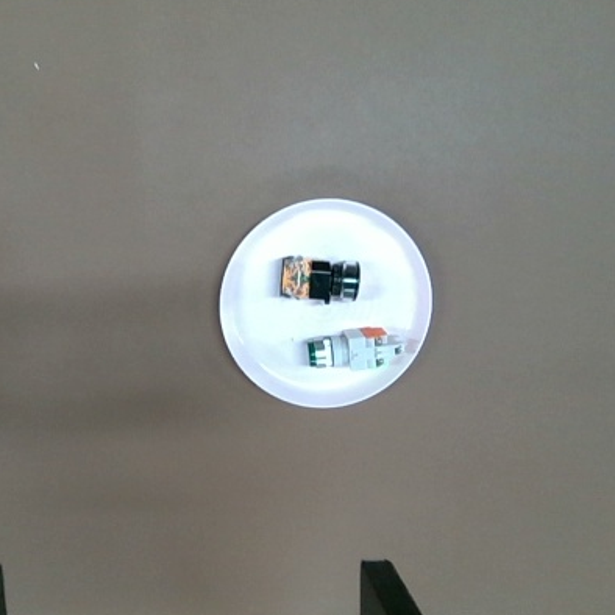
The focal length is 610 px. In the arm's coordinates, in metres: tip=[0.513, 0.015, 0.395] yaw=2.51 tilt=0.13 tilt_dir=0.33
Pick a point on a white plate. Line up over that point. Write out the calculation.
White plate: at (269, 327)
Where the gripper would land: (238, 321)
Gap right in the image ≈ 0.028 m
Gap up in the image ≈ -0.006 m
Image right, in the arm's axes = (cos(yaw), sin(yaw)) = (cos(2.51), sin(2.51)) = (-0.807, 0.590)
Image up, in the arm's axes = (-sin(yaw), cos(yaw)) = (-0.590, -0.807)
Move = gap right · image right + gap up · image up = 0.028 · (-0.807, 0.590) + (-0.006) · (-0.590, -0.807) = (-0.019, 0.021) m
Target = tip + move = (0.513, 0.015) + (-0.019, 0.021) = (0.494, 0.036) m
Distance to move = √((-0.019)² + 0.021²) = 0.028 m
Lined up before the move (within 0.02 m)? 0.028 ≥ 0.02, so no
